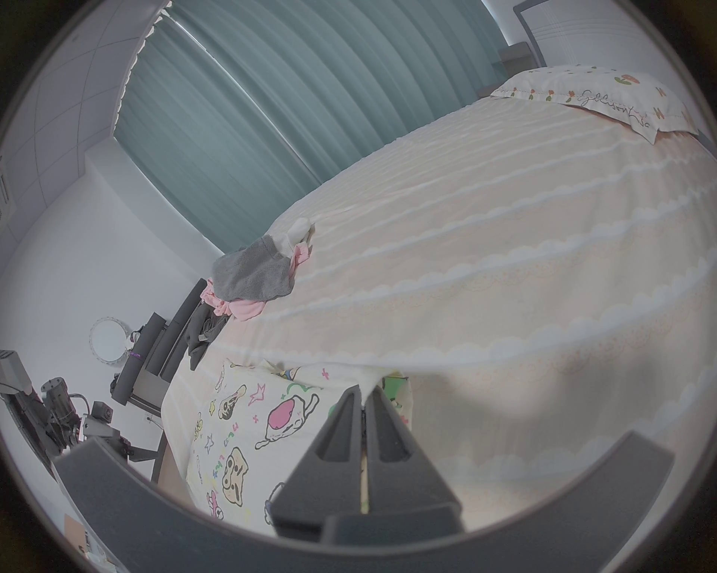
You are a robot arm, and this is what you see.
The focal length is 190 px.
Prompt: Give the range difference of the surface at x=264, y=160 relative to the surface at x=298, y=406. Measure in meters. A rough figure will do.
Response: by 1.17 m

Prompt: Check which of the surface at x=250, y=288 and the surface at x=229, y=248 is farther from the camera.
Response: The surface at x=229, y=248 is more distant.

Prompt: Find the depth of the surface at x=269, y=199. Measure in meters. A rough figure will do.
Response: Estimated at 1.55 m.

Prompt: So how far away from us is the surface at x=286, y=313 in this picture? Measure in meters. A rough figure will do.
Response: 0.32 m, roughly.

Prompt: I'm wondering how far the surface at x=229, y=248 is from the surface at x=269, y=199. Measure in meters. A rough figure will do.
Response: About 0.99 m, straight-line.

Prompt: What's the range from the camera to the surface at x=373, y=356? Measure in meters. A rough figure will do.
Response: About 0.17 m.

